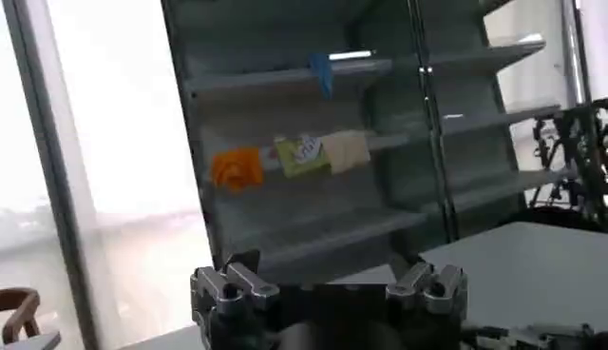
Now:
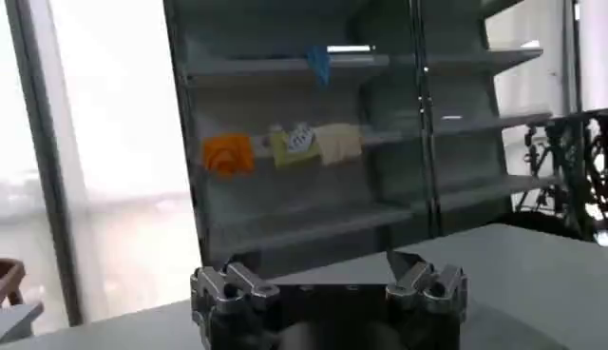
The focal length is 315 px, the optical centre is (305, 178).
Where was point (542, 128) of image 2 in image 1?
[550, 121]
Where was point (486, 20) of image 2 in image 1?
[485, 17]
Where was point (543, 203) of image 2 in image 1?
[558, 197]
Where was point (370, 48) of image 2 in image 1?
[370, 53]
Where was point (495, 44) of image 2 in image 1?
[495, 40]
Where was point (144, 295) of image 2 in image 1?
[159, 316]
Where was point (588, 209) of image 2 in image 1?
[606, 200]
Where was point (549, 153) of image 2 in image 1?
[560, 146]
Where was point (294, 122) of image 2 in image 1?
[300, 132]
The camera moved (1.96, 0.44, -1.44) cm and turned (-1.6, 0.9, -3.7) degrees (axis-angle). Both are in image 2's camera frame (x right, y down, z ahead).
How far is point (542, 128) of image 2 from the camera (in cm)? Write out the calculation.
In image 1: (550, 121)
Lens distortion: small
Corrected for the turn = (550, 121) rotated by (1.6, -0.9, 3.7) degrees = (547, 128)
Parallax in x = 547 − 542 = 5 px, too small to triangulate
Depth by eye ≈ 195.7 cm
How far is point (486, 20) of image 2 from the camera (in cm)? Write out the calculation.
In image 1: (485, 17)
Lens distortion: small
Corrected for the turn = (485, 17) rotated by (1.6, -0.9, 3.7) degrees = (491, 19)
Parallax in x = 491 − 486 = 5 px, too small to triangulate
Depth by eye ≈ 199.1 cm
